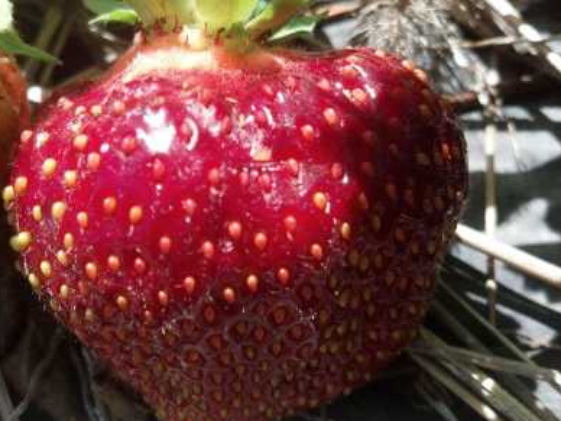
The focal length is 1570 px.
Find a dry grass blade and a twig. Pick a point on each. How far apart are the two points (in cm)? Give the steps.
Dry grass blade: at (480, 407), depth ≈ 14.5 cm
Twig: at (490, 213), depth ≈ 15.9 cm
Gap in the image plane ≈ 1.9 cm
Depth gap = 15.9 - 14.5 = 1.4 cm
Distance = √(gap in the image plane² + depth gap²) = √(1.9² + 1.4²) = 2.4 cm
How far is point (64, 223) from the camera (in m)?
0.133
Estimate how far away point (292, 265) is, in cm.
13.0
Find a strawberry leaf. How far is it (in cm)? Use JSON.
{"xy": [19, 47], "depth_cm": 14.1}
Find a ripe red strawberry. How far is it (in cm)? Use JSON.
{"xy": [239, 226], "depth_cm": 12.9}
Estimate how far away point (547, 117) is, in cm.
16.8
